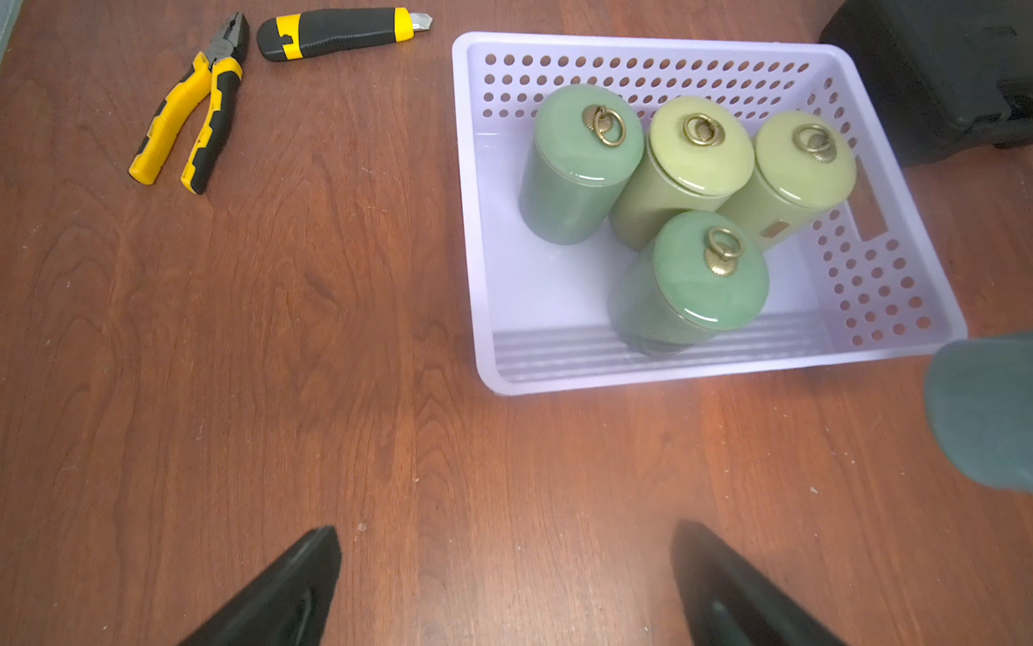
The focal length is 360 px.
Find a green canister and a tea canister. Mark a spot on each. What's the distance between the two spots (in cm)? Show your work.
Green canister: pixel (589, 140), depth ≈ 24.5 cm
Tea canister: pixel (697, 160), depth ≈ 25.1 cm
Gap across the image ≈ 7.7 cm
Depth gap = 25.1 − 24.5 = 0.6 cm
Distance = √(gap across the image² + depth gap²) = √(7.7² + 0.6²) = 7.7 cm
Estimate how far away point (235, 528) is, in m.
0.242
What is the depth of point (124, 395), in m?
0.255
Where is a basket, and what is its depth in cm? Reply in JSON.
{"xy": [862, 301], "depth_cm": 30.5}
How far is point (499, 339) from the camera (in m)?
0.295
